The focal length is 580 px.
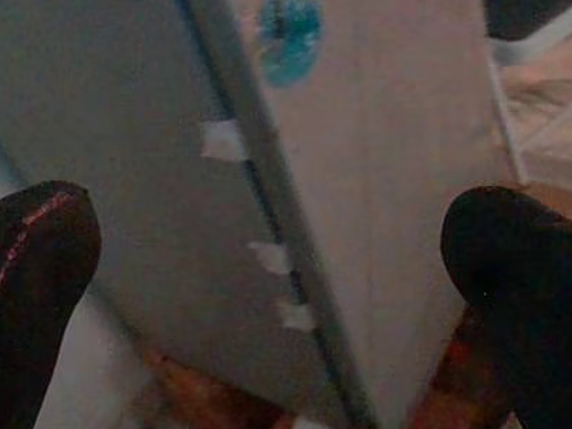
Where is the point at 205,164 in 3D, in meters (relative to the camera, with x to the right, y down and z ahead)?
(-0.063, -0.039, 0.439)

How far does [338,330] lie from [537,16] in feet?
2.229

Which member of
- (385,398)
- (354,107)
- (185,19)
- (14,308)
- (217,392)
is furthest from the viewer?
(217,392)

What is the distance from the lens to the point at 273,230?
45.8 cm

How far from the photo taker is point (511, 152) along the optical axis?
0.986 meters

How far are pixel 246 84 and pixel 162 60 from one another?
0.203ft

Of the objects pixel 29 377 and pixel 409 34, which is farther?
pixel 409 34

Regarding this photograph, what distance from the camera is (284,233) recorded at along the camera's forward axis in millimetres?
459

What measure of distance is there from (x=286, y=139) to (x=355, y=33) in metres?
0.115

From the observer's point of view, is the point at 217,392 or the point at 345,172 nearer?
the point at 345,172

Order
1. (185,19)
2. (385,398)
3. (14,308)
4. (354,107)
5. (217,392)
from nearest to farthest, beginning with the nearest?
(14,308) → (185,19) → (354,107) → (385,398) → (217,392)

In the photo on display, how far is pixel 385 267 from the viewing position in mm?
563

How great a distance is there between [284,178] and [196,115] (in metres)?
0.077

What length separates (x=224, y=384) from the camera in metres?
0.827

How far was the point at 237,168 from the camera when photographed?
0.420 meters

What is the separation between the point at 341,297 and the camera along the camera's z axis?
0.504m

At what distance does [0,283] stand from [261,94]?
0.316 meters

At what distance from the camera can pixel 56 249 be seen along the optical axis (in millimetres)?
81

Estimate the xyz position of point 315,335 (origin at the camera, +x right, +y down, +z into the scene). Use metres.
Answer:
(0.027, 0.114, 0.553)

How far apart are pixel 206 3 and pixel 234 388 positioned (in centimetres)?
63.2

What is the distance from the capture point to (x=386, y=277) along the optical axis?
570 millimetres

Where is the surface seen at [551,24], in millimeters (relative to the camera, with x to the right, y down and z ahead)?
(412, -295, 910)
